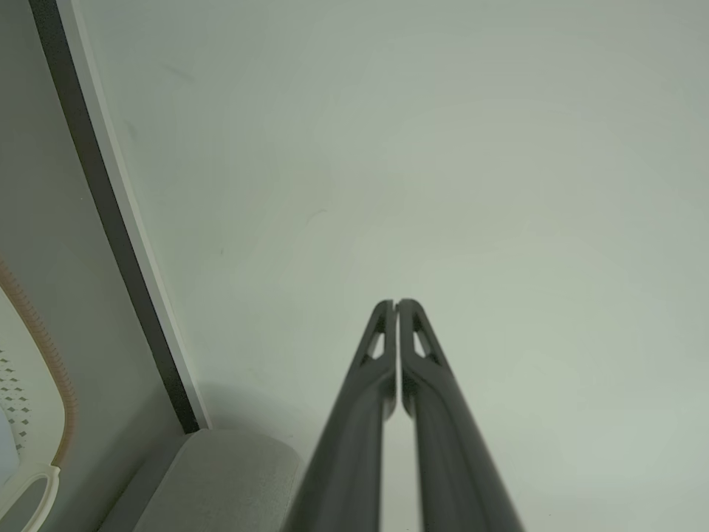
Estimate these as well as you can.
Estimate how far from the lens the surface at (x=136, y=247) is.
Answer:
Approximately 26.3 in.
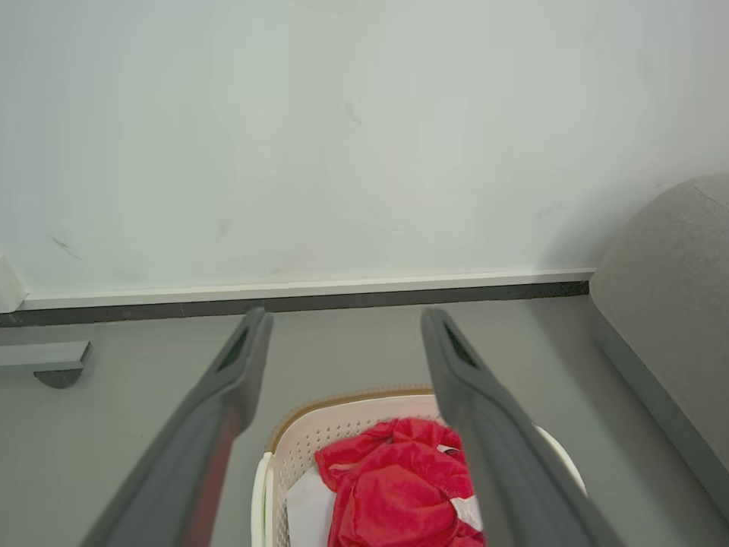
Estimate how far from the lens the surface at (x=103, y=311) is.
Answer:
Approximately 25.9 in.
